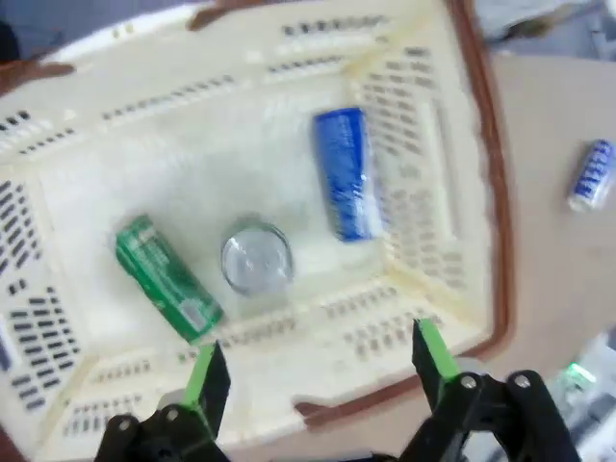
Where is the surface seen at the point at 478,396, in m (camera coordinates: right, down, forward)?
(0.052, 0.049, 0.091)

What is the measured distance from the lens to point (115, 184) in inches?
12.80

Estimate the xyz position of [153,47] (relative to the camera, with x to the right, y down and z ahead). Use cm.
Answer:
(-8.8, -10.6, 16.3)

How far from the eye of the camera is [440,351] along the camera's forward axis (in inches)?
4.64

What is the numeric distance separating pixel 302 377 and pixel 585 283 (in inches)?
23.47

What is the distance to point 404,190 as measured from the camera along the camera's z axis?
30.7cm

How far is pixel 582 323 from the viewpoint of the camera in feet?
1.76

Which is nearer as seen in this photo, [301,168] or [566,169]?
[301,168]

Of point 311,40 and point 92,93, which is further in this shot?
point 311,40

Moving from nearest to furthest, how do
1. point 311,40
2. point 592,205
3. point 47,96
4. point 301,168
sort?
point 47,96
point 311,40
point 301,168
point 592,205

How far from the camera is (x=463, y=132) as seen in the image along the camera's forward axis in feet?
0.66

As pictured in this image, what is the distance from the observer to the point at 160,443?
86 millimetres

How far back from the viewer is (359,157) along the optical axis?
32.3cm

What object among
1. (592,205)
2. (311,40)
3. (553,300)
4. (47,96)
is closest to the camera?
(47,96)

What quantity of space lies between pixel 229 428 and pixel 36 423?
0.18 meters

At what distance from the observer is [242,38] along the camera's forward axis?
7.51 inches

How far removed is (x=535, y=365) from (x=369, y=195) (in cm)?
48.4

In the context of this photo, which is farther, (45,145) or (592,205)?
(592,205)

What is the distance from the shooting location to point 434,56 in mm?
201

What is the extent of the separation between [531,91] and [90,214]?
1.990 feet

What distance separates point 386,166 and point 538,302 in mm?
385

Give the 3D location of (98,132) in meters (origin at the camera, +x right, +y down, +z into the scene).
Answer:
(-0.217, -0.107, 0.301)

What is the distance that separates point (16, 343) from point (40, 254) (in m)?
0.11
